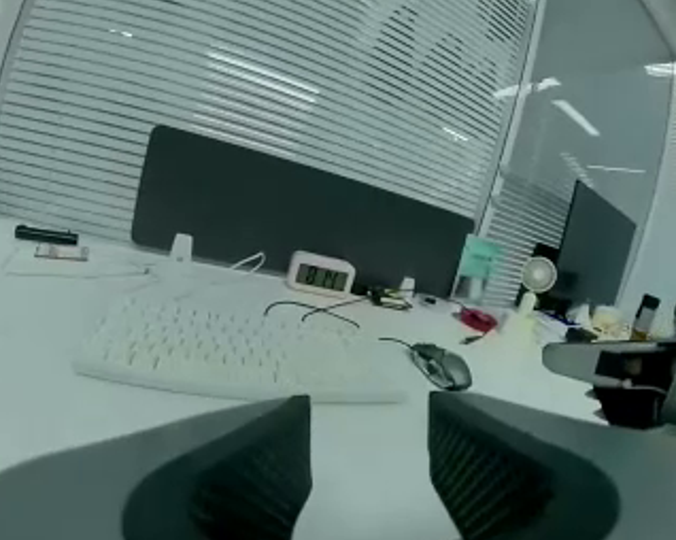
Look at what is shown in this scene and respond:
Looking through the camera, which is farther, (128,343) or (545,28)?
(545,28)

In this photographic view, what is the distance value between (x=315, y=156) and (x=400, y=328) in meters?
0.420

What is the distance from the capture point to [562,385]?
19.61 inches

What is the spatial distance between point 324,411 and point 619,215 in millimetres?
1296

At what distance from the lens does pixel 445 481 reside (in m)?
0.091

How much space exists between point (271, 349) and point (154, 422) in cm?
15.1

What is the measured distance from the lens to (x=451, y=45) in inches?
28.19

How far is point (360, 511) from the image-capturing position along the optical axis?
220mm

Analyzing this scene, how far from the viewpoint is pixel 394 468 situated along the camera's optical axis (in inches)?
10.64

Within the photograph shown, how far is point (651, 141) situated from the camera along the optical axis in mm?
1155

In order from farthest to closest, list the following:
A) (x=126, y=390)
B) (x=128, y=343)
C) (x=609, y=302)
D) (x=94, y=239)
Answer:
(x=609, y=302) → (x=94, y=239) → (x=128, y=343) → (x=126, y=390)

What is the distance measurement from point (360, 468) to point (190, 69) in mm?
723

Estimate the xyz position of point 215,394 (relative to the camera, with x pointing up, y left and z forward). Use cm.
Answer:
(-12.3, 12.1, 30.4)

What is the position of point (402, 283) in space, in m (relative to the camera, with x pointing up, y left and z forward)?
(-0.037, -0.165, 0.809)

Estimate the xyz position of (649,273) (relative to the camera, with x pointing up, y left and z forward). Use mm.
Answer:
(-53, -1716, 1310)

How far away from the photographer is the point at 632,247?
1.336m

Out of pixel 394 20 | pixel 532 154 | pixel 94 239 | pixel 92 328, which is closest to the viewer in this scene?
pixel 92 328

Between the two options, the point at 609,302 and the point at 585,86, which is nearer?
the point at 585,86

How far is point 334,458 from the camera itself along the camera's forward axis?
27.0 centimetres

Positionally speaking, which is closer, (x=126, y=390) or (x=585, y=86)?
(x=126, y=390)

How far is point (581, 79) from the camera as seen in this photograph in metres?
0.876

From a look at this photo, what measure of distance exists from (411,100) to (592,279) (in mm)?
911

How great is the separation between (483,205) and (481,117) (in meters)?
0.260
